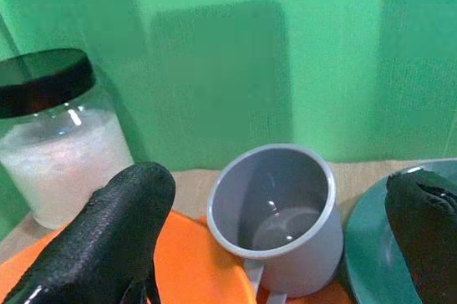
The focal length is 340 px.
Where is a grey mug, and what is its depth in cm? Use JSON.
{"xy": [276, 218], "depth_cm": 25.6}
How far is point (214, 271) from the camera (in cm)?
19.9
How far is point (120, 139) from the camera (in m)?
0.33
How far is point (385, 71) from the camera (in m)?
0.31
